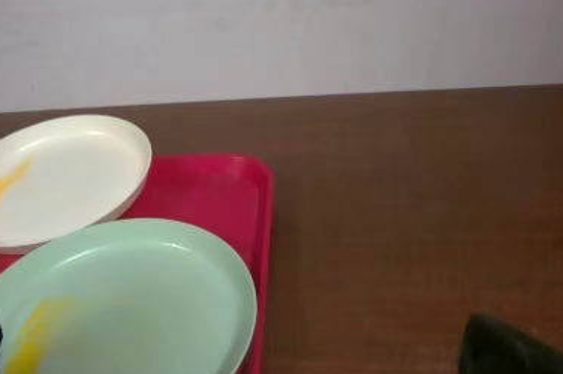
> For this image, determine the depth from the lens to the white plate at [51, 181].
0.47 meters
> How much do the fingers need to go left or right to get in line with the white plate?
left by 0.17 meters
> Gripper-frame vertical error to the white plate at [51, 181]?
down by 0.14 meters
